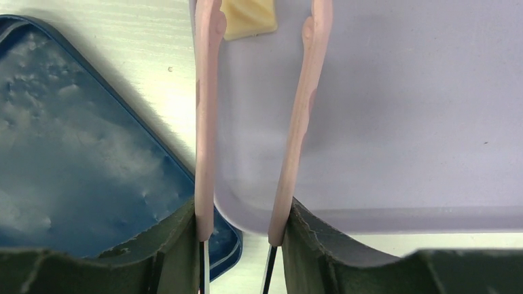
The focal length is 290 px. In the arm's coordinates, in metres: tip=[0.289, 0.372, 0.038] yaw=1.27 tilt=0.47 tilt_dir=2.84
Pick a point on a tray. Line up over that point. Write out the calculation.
Tray: pixel (73, 179)
Where the gripper would land: (242, 174)
Error right in the image ≈ -0.104 m
Error up in the image ≈ -0.005 m
Image right, in the arm's axes = (cos(yaw), sin(yaw)) = (cos(1.27), sin(1.27)) = (0.296, 0.955)
Image up, in the arm's axes = (-sin(yaw), cos(yaw)) = (-0.955, 0.296)
Move = error right × image right + error up × image up = -0.104 × (0.296, 0.955) + (-0.005) × (-0.955, 0.296) = (-0.026, -0.101) m
Target = tip + move = (0.289, 0.372) + (-0.026, -0.101) = (0.263, 0.271) m
Distance to move = √((-0.026)² + (-0.101)²) = 0.104 m
Lined up before the move (within 0.02 m)? 0.104 ≥ 0.02, so no
